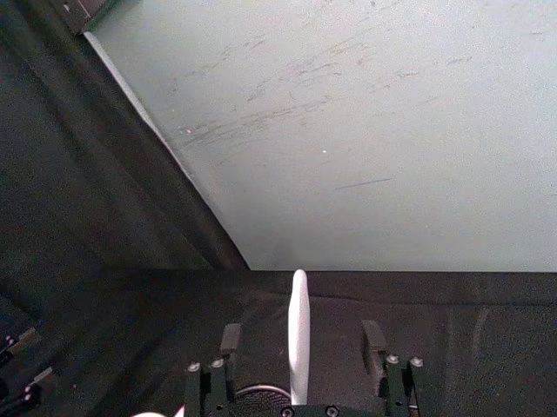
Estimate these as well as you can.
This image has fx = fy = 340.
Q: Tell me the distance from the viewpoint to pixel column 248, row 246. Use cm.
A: That's 104.0cm.
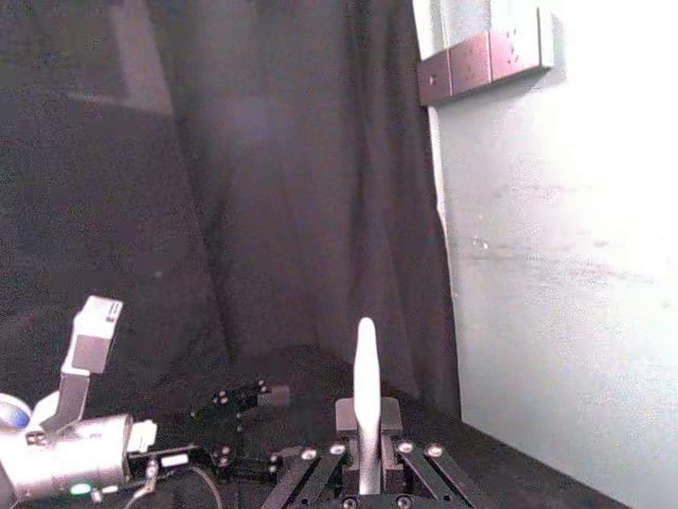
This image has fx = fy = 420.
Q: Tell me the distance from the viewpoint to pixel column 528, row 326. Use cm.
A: That's 79.0cm.
